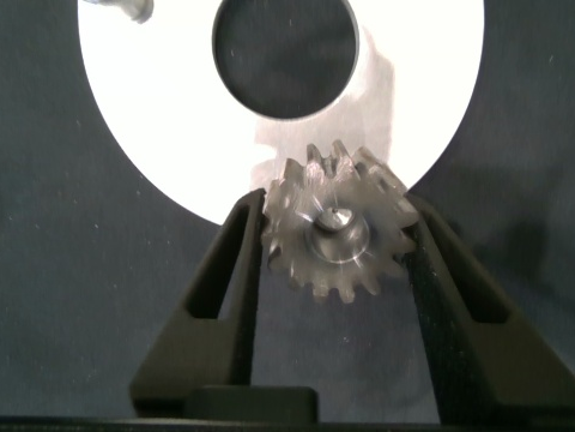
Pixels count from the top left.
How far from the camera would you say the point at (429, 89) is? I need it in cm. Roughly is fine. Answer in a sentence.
Along the camera's viewing axis, the point at (429, 89) is 14 centimetres out.
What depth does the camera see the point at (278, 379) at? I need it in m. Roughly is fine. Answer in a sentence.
The point at (278, 379) lies at roughly 0.18 metres from the camera.
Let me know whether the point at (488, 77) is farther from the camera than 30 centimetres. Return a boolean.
false
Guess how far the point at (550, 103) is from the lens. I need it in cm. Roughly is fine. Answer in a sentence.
From the viewpoint of this photo, the point at (550, 103) is 15 centimetres away.
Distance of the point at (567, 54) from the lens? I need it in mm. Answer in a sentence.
From where the picture was taken, the point at (567, 54) is about 142 millimetres away.
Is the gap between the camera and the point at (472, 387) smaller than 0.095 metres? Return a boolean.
true
